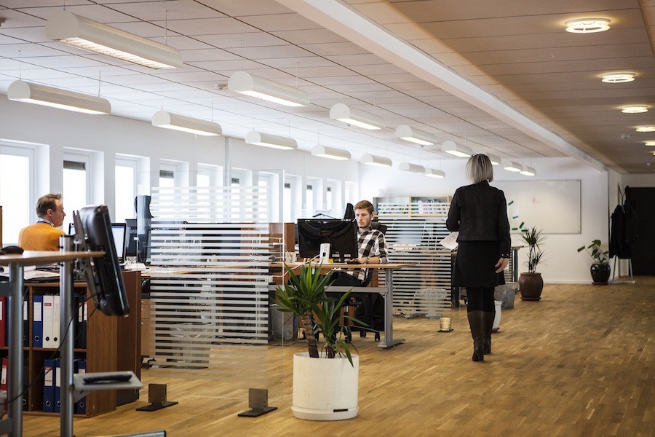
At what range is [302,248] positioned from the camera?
25.3ft

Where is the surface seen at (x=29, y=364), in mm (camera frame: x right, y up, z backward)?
(-1785, -874, -4816)

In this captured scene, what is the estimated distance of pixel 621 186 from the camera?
20859 millimetres

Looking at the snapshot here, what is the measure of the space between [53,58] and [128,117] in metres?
3.91

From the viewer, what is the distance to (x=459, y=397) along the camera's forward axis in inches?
203

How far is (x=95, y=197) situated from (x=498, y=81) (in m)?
5.72

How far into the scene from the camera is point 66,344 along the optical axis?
11.4 ft

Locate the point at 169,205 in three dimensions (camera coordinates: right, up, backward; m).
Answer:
(-1.02, 0.09, -5.22)

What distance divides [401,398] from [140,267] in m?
2.67

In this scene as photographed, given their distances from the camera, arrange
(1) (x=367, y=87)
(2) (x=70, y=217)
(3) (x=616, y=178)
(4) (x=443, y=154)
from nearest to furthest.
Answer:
(1) (x=367, y=87) < (2) (x=70, y=217) < (4) (x=443, y=154) < (3) (x=616, y=178)

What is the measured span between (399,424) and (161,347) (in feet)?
5.59

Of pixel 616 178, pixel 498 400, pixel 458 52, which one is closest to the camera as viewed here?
pixel 498 400

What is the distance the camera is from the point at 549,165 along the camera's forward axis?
17219 millimetres

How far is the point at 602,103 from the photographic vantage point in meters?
9.51

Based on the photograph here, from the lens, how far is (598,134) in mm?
12562

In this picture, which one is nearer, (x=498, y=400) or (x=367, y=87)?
(x=498, y=400)

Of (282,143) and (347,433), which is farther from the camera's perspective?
(282,143)

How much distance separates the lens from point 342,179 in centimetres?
1766

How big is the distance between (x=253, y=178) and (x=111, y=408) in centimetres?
168

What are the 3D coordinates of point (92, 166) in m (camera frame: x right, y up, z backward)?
(-3.19, 0.70, -10.88)

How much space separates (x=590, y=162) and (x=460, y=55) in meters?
9.71

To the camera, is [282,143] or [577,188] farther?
[577,188]

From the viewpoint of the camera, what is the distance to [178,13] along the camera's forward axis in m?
5.64
